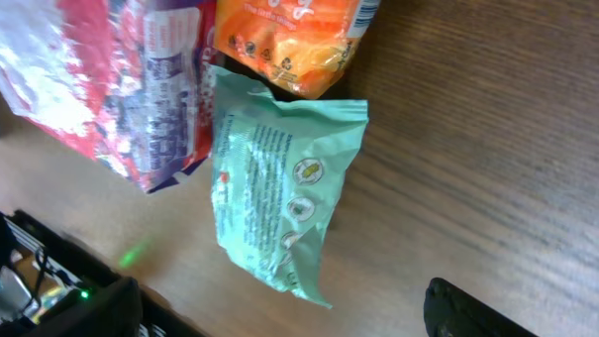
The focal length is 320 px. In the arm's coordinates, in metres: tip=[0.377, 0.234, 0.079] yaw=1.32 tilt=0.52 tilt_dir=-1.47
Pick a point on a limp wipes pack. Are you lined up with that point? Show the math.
Limp wipes pack: pixel (287, 144)
Going straight down, the gripper lands at: (347, 186)
Offset right in the image ≈ -0.022 m
Offset up in the image ≈ 0.022 m
Image right, in the arm's axes = (cos(yaw), sin(yaw)) = (cos(1.32), sin(1.32)) = (0.248, 0.969)
Image up, in the arm's axes = (-sin(yaw), cos(yaw)) = (-0.969, 0.248)
Move = offset right × image right + offset up × image up = -0.022 × (0.248, 0.969) + 0.022 × (-0.969, 0.248) = (-0.027, -0.016) m
Target = tip + move = (0.377, 0.234) + (-0.027, -0.016) = (0.350, 0.218) m
Distance to move = √((-0.027)² + (-0.016)²) = 0.031 m
Lined up (within 0.02 m)? 0.031 ≥ 0.02, so no
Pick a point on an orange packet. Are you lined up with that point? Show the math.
Orange packet: pixel (292, 38)
Going straight down, the gripper lands at: (347, 186)
Offset right in the image ≈ -0.027 m
Offset up in the image ≈ 0.058 m
Image right, in the arm's axes = (cos(yaw), sin(yaw)) = (cos(1.32), sin(1.32)) = (0.248, 0.969)
Image up, in the arm's axes = (-sin(yaw), cos(yaw)) = (-0.969, 0.248)
Move = offset right × image right + offset up × image up = -0.027 × (0.248, 0.969) + 0.058 × (-0.969, 0.248) = (-0.063, -0.012) m
Target = tip + move = (0.377, 0.234) + (-0.063, -0.012) = (0.314, 0.222) m
Distance to move = √((-0.063)² + (-0.012)²) = 0.064 m
Lined up (within 0.02 m)? 0.064 ≥ 0.02, so no
